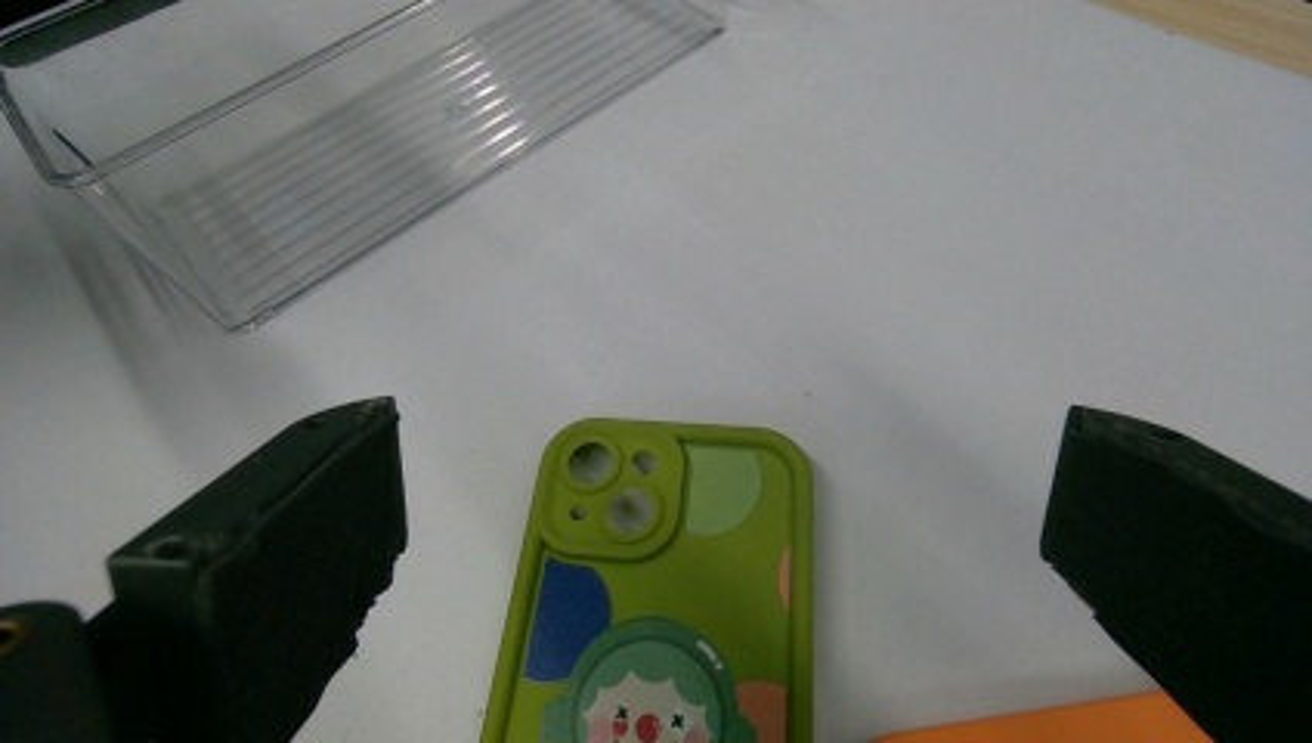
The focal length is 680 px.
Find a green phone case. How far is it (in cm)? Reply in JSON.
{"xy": [660, 605], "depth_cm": 16.8}
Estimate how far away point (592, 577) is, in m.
0.173
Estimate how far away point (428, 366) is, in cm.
22.9
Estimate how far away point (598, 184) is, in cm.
26.8
